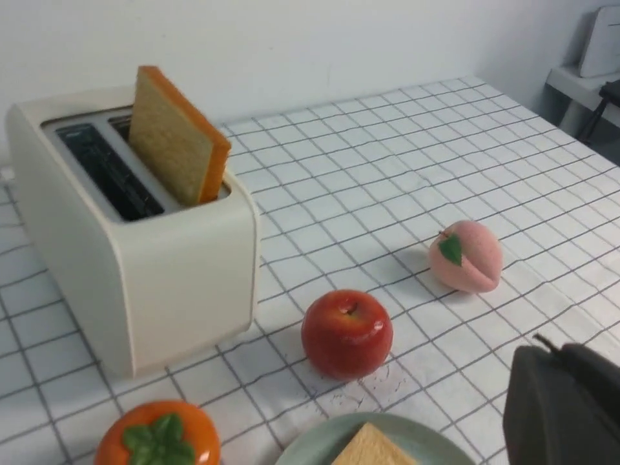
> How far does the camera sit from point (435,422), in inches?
20.2 in
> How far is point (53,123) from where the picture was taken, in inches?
18.5 in
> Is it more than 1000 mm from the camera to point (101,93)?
no
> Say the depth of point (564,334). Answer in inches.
24.2 in
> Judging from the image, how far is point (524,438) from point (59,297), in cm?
51.7 cm
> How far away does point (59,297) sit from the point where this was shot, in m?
0.544 m
